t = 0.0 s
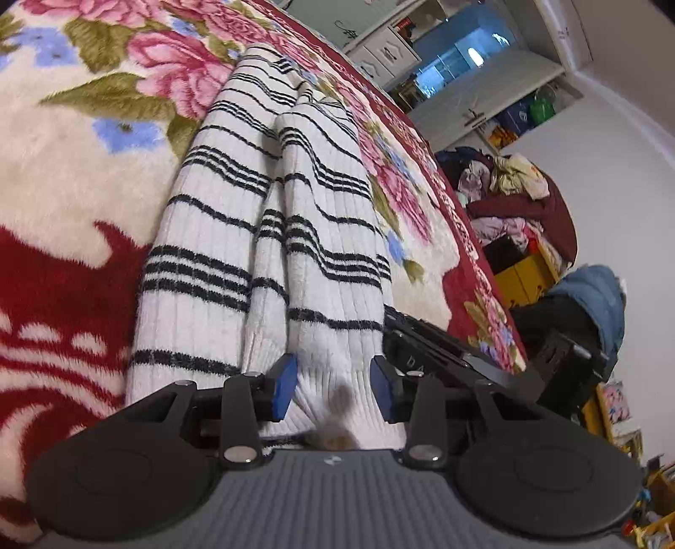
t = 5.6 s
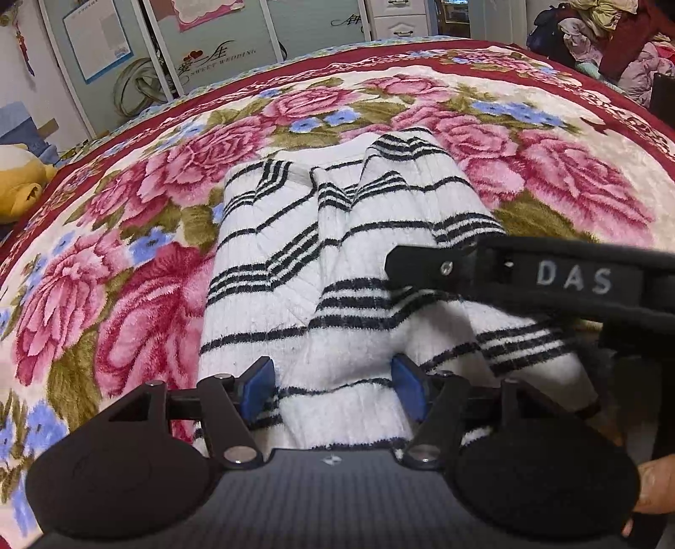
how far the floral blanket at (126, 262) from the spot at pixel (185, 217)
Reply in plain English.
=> distance from the floral blanket at (126, 262) to the spot at pixel (185, 217) is roughly 8.5 centimeters
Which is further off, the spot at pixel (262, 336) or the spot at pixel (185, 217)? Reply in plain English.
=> Of the two, the spot at pixel (262, 336) and the spot at pixel (185, 217), the farther is the spot at pixel (185, 217).
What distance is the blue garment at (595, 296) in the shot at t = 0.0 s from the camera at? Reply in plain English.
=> Along the camera's viewing axis, the blue garment at (595, 296) in the shot at t = 0.0 s is 87.1 centimeters out.
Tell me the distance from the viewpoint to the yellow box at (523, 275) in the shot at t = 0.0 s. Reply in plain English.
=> The estimated depth of the yellow box at (523, 275) in the shot at t = 0.0 s from the camera is 135.7 centimeters.
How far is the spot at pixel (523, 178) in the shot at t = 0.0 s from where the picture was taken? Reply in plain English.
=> The depth of the spot at pixel (523, 178) in the shot at t = 0.0 s is 147.5 centimeters.
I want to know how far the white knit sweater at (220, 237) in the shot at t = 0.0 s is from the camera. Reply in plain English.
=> The distance between the lens and the white knit sweater at (220, 237) in the shot at t = 0.0 s is 16.0 centimeters.
